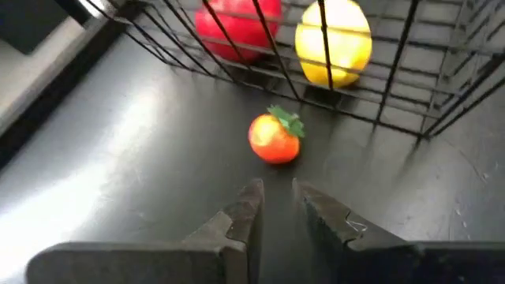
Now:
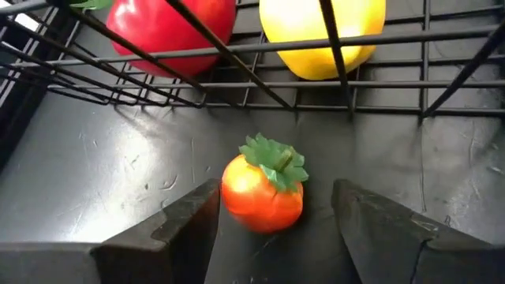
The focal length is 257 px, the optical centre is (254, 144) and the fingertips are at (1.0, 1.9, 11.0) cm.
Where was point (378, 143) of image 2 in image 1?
[346, 137]
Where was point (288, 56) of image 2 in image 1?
[305, 65]
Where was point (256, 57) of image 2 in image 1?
[286, 61]
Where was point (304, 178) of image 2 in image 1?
[301, 135]
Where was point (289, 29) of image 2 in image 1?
[311, 50]
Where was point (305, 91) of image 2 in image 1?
[311, 90]
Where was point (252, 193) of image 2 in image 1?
[271, 133]
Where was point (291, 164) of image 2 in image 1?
[296, 124]
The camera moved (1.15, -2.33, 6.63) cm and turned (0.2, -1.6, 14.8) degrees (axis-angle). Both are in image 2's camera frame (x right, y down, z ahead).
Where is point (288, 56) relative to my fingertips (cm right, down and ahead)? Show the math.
Match in image 1: (305, 65)
Lens distortion: small
Without the rotation = (305, 65) rotated by (-0.2, 1.6, -14.8) degrees = (290, 54)
Parallax in x = 290 − 288 = 2 px, too small to triangulate
Depth ≈ 10.5 cm
Right of the camera = (x − centre x) × depth ÷ focal length = (288 − 254) × 10.5 ÷ 257 = 1.4 cm
Down from the camera = (y − centre y) × depth ÷ focal length = (56 − 144) × 10.5 ÷ 257 = -3.6 cm
Offset = (right, down, depth) − fingertips = (1.4, -3.6, 10.5) − (1.0, 1.9, 11.0) = (0.4, -5.5, -0.5) cm
Between the fingers? no
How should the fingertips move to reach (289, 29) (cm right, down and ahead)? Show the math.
Match in image 1: (311, 50)
Lens distortion: small, but the parallax is too slight for a reliable depth
Depth ≈ 9.4 cm
Right of the camera = (x − centre x) × depth ÷ focal length = (289 − 254) × 9.4 ÷ 257 = 1.3 cm
Down from the camera = (y − centre y) × depth ÷ focal length = (29 − 144) × 9.4 ÷ 257 = -4.2 cm
Offset = (right, down, depth) − fingertips = (1.3, -4.2, 9.4) − (1.0, 1.9, 11.0) = (0.3, -6.1, -1.6) cm
Between the fingers? no
